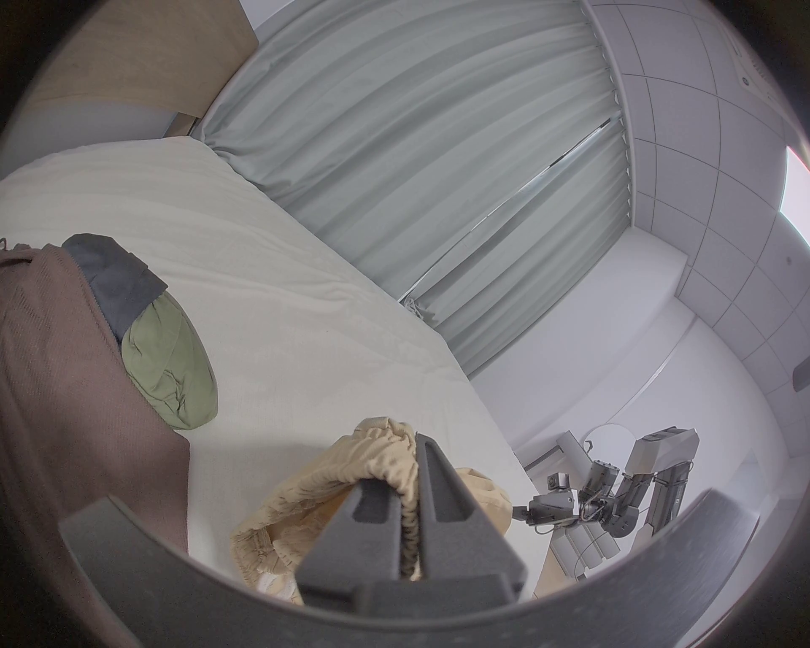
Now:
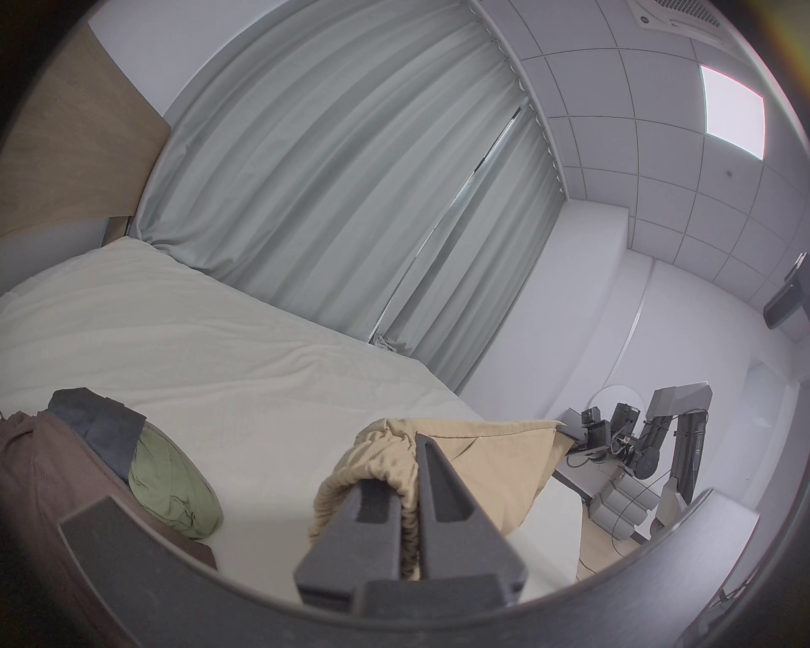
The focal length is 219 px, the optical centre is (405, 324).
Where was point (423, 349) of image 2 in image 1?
[449, 326]
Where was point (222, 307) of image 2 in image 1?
[270, 222]
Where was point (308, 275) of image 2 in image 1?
[361, 217]
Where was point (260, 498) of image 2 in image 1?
[264, 404]
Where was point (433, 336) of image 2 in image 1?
[462, 315]
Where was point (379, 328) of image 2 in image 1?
[414, 291]
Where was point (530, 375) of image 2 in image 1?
[542, 385]
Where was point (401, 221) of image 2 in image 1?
[467, 191]
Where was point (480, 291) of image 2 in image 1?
[521, 287]
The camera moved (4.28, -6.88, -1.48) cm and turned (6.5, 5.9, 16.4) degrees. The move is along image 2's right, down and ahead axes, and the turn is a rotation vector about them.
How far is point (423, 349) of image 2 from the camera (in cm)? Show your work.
Match in image 1: (449, 326)
Lens distortion: small
With the camera's turn undone = (449, 326) rotated by (-6.5, -5.9, -16.4) degrees = (429, 341)
Shift in y = 341 - 349 = -8 px, too small to triangulate
Depth by eye ≈ 181.3 cm
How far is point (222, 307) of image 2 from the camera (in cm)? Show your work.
Match in image 1: (270, 222)
Lens distortion: too large to triangulate
Depth by eye ≈ 63.0 cm
